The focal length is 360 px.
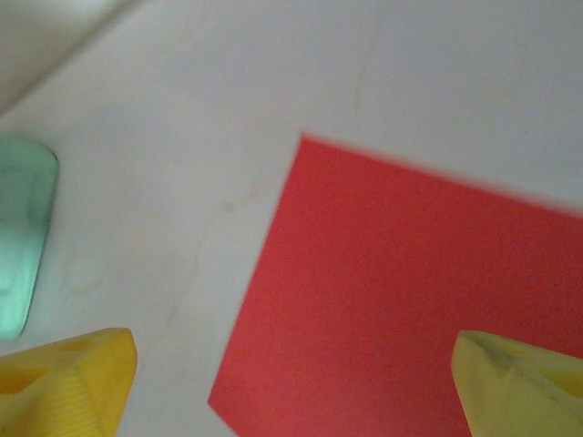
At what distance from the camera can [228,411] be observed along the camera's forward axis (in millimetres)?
238

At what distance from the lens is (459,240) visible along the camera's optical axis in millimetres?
166

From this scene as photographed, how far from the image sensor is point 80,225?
39.0 centimetres

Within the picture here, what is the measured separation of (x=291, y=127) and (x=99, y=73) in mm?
293

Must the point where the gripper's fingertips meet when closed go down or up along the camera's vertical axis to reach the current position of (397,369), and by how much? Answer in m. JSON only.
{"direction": "down", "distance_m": 0.041}

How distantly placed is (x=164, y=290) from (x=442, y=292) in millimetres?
214

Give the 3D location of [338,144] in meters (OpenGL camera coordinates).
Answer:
(0.028, 0.043, -0.208)

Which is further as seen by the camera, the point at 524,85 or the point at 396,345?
the point at 396,345

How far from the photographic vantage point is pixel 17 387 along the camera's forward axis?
7.2 cm

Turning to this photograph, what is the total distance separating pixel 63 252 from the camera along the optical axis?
409 millimetres

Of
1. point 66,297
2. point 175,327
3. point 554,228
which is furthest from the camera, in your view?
point 66,297

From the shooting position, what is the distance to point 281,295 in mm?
222

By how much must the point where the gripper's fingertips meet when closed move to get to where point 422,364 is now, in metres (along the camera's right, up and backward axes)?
(0.062, -0.036, -0.076)

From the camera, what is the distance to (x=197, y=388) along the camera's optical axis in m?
0.258

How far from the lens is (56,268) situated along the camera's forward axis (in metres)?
0.416

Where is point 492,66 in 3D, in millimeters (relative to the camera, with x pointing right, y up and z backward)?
(94, 70, -164)

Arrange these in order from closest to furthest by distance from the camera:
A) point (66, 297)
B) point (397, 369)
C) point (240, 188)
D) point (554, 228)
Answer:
point (554, 228), point (397, 369), point (240, 188), point (66, 297)

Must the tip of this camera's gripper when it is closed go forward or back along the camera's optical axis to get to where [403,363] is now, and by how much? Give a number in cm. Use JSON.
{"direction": "forward", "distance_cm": 8.1}

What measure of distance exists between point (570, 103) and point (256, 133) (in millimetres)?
172

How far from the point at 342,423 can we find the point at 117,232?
10.39 inches

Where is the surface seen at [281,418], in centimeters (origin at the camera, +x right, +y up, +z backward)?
(-0.5, -12.0, -21.3)

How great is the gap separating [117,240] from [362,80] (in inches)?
10.56

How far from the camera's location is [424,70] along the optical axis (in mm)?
183

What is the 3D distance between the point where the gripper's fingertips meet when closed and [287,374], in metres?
0.134

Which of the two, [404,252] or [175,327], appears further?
[175,327]

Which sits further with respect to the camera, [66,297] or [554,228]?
[66,297]
